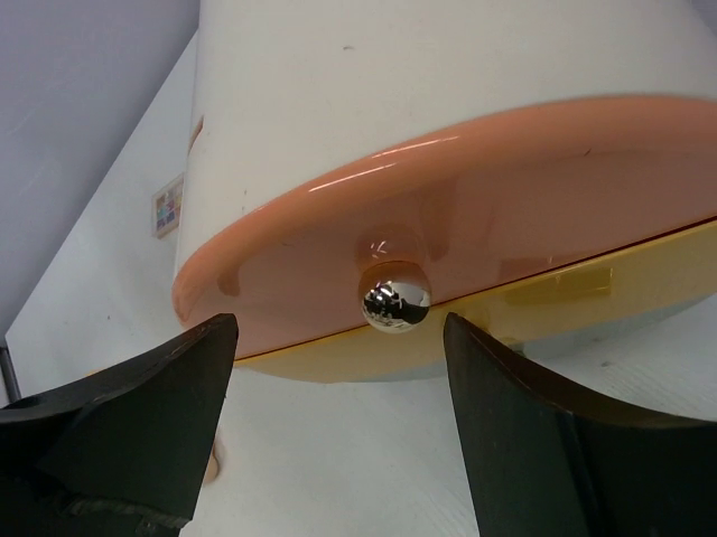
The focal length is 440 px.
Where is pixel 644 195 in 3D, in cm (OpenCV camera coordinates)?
(7.2, -2.0, 10.9)

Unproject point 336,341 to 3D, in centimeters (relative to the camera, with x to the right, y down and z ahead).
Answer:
(-0.9, 2.8, 18.2)

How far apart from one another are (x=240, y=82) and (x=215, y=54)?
34 mm

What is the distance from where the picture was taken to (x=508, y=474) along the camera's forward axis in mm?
88

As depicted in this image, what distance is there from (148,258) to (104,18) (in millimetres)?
393

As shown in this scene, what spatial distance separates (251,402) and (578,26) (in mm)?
406

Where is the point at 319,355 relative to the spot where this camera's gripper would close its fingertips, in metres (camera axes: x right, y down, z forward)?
(-0.011, 0.019, 0.048)

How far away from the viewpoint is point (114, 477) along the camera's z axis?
75mm

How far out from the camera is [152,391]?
89 mm

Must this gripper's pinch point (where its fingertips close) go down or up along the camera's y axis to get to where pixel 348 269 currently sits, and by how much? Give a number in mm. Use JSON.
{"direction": "up", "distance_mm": 18}

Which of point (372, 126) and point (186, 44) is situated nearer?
point (372, 126)

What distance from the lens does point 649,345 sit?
0.891 ft

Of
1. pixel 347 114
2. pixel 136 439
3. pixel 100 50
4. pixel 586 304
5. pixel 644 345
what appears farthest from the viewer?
pixel 100 50

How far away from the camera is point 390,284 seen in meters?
0.117

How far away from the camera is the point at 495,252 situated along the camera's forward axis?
0.127 m

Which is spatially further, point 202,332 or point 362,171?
point 202,332

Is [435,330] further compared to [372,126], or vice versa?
[435,330]

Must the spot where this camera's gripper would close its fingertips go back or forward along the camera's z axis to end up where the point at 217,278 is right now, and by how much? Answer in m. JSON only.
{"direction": "back", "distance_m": 0.026}

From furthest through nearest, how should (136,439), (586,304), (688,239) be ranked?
(586,304) > (688,239) > (136,439)

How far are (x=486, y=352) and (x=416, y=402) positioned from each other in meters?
0.248

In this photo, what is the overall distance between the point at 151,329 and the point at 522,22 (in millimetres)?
551

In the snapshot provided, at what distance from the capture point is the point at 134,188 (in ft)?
2.227

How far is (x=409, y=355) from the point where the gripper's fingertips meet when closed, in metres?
0.071

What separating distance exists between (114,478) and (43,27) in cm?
79.3

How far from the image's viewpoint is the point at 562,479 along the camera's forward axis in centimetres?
6.5

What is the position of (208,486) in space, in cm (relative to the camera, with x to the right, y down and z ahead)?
(-14.6, 20.6, 42.4)

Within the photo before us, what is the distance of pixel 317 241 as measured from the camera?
0.364 feet
